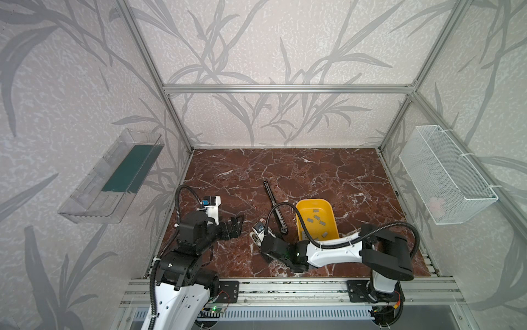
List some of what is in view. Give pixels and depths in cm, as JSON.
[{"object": "aluminium base rail", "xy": [228, 289], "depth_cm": 74.7}]
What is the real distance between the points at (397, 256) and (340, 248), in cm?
12.5
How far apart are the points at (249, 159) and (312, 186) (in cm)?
39.1
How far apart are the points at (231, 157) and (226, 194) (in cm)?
25.3
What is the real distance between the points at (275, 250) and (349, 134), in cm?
87.9
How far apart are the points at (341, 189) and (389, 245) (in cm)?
58.2
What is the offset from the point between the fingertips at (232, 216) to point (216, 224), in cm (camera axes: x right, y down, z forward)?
-2.8, -0.1, -10.1
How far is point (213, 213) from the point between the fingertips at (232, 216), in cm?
10.7
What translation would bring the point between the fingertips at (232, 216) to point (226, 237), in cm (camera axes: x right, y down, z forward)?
0.3, 3.9, -10.1
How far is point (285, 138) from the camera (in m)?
1.235
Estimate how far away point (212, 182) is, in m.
1.077
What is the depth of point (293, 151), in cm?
122.3
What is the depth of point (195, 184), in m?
1.070
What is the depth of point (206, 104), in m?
1.048
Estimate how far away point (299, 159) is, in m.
1.183
